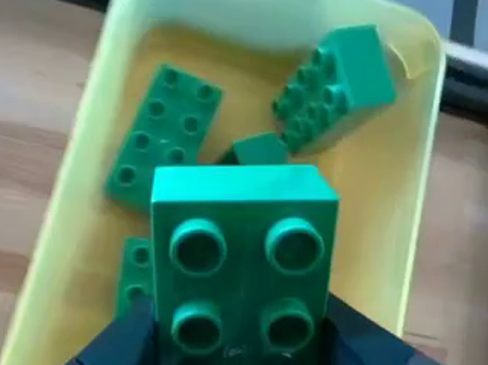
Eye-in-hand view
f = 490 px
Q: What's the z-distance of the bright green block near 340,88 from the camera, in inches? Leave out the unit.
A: 7.3
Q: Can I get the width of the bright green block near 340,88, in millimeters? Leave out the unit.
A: 33
